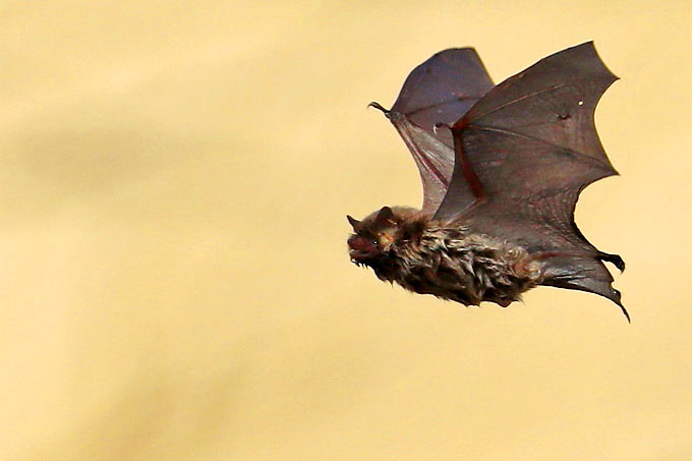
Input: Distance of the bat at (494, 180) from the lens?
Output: 15.3 inches
